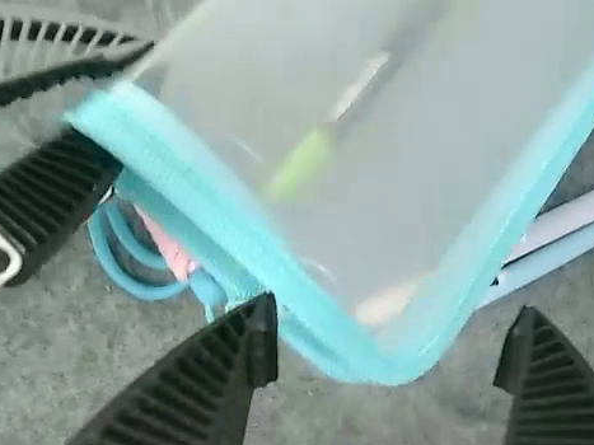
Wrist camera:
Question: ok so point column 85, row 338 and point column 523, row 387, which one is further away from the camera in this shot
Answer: I'd go with point column 85, row 338.

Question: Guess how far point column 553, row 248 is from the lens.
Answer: Roughly 10.3 inches from the viewpoint.

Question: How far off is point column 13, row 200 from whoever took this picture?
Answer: Estimated at 5.8 inches.

